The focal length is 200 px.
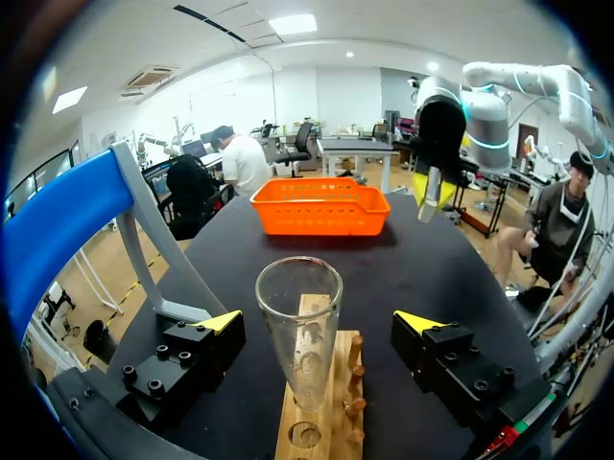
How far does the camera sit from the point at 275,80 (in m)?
3.828

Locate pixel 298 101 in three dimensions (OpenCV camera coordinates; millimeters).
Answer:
(-436, -3379, 4109)

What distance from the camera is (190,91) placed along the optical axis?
3623 millimetres

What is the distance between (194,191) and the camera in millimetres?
1017

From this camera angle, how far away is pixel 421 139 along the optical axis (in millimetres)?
242

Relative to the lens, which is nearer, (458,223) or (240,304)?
(240,304)

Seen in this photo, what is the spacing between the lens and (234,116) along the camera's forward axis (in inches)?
172.09

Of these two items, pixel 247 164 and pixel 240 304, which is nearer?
pixel 240 304

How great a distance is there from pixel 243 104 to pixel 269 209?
5439 mm

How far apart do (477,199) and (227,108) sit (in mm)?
6083

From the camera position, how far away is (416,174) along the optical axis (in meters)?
0.224

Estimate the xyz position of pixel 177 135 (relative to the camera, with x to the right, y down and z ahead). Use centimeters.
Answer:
(-199.4, -150.1, 213.7)

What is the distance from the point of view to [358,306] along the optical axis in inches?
11.27

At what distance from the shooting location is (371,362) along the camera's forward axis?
20.9 cm

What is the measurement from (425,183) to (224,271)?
0.362 meters

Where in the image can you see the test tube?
(297, 288)

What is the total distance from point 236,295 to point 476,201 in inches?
142.02

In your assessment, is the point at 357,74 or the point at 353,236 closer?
the point at 353,236
